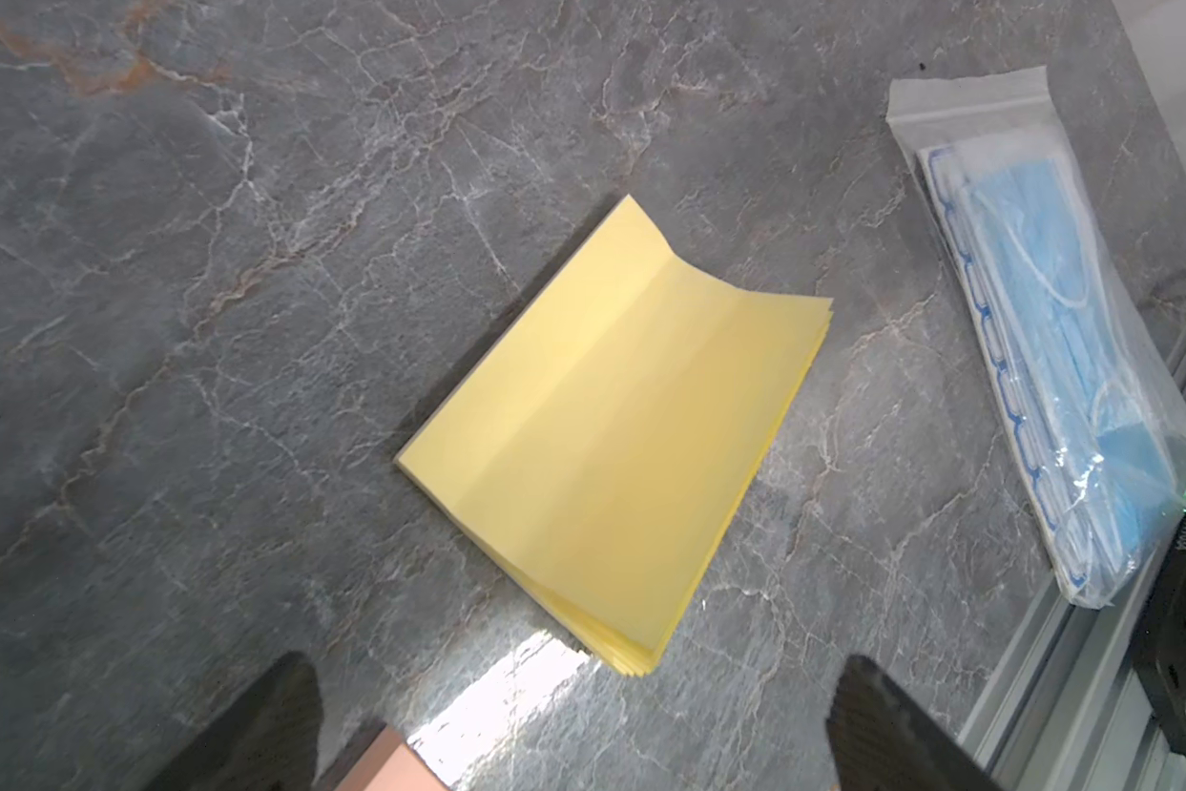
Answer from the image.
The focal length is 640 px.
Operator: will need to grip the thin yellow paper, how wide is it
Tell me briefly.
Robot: Just about 7.2 centimeters.
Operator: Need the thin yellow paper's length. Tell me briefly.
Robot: close to 10.4 centimeters
